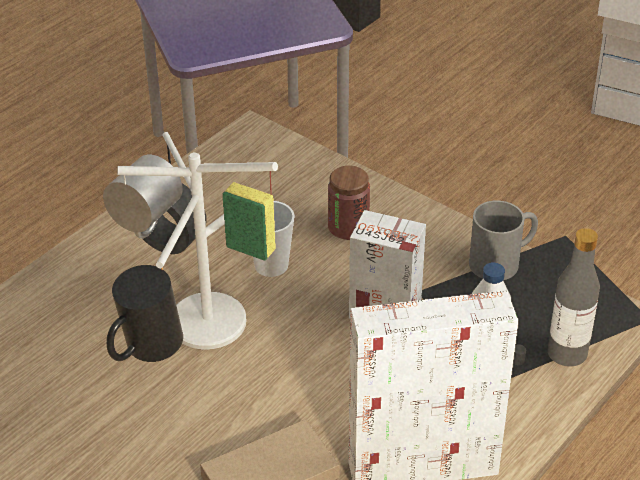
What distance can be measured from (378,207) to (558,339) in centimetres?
43.9

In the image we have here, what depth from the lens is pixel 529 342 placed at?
6.687 feet

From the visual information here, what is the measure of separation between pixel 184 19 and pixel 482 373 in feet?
5.62

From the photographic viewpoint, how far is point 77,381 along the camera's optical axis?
198.5cm

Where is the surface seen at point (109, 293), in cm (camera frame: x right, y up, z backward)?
(-33.0, -8.4, -212.4)

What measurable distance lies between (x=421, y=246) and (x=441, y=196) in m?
1.43

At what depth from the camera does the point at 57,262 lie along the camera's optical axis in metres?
2.18

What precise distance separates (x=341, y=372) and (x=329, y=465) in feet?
0.65

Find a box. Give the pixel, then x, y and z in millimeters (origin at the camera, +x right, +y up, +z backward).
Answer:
(385,260), at (95, -30, -1974)

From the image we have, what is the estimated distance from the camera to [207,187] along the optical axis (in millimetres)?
2319

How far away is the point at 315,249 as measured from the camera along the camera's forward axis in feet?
7.21

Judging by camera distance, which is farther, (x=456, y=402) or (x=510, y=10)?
(x=510, y=10)

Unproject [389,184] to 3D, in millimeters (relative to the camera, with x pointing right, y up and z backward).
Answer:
(119, 95, -2323)

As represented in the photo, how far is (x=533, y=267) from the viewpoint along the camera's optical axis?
216.3 centimetres

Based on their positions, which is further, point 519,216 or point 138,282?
point 519,216

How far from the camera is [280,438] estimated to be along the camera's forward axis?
186.6 cm

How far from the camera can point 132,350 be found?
5.840ft

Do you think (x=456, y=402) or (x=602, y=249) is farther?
(x=602, y=249)
